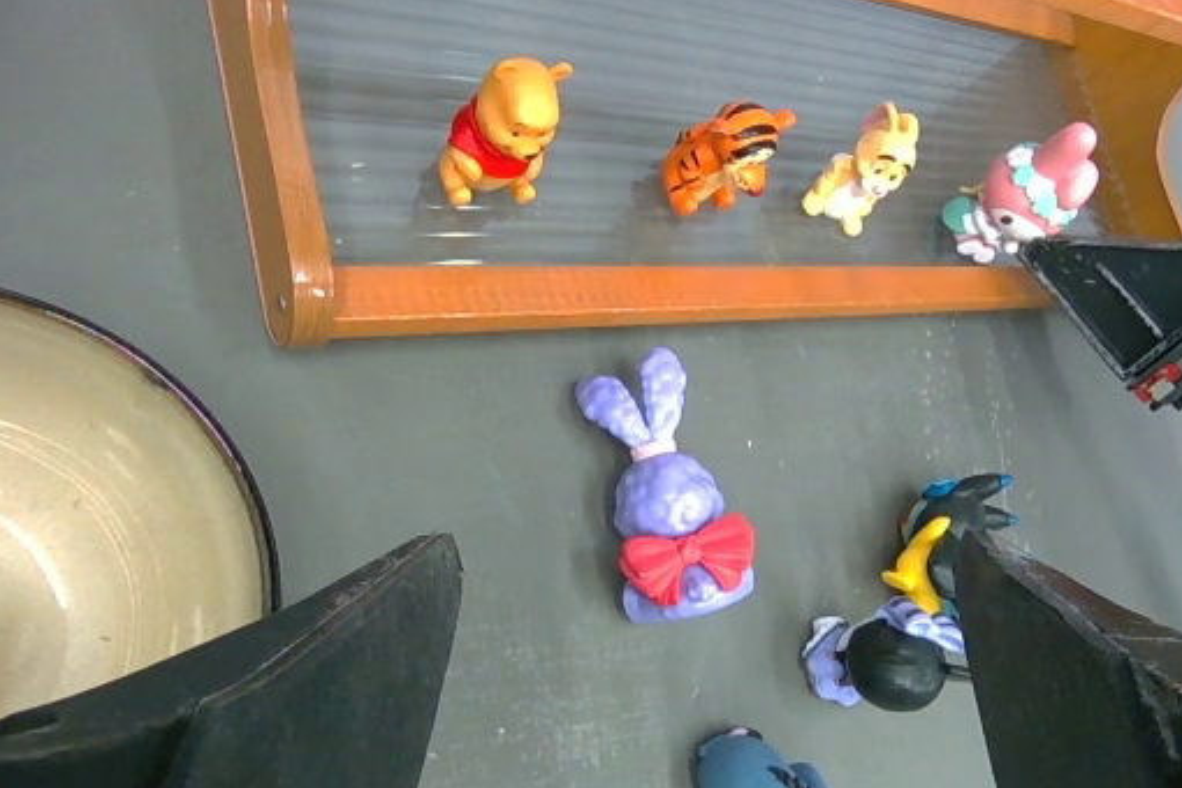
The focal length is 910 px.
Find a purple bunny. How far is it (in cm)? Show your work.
Location: (689, 552)
Opposite edges: (642, 361), (698, 615)
Size in the image = √((698 − 642)² + (615 − 361)²) = 260 px
Actual size ≈ 8.8 cm
Depth = focal length × actual size / size in the image = 910 × 8.8 / 260 = 30.8 cm
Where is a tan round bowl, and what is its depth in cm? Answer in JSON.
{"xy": [107, 524], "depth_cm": 20.3}
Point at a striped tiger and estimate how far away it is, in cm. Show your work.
Location: (719, 158)
Opposite edges: (664, 183), (779, 133)
Size in the image = √((779 − 664)² + (183 − 133)²) = 125 px
Actual size ≈ 4.6 cm
Depth = focal length × actual size / size in the image = 910 × 4.6 / 125 = 33.5 cm
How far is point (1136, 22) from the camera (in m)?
0.283
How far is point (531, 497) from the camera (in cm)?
29.5
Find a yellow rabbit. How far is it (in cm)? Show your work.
Location: (858, 181)
Opposite edges: (828, 216), (914, 116)
Size in the image = √((914 − 828)² + (216 − 116)²) = 132 px
Actual size ≈ 5.1 cm
Depth = focal length × actual size / size in the image = 910 × 5.1 / 132 = 35.2 cm
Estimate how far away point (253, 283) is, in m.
0.265
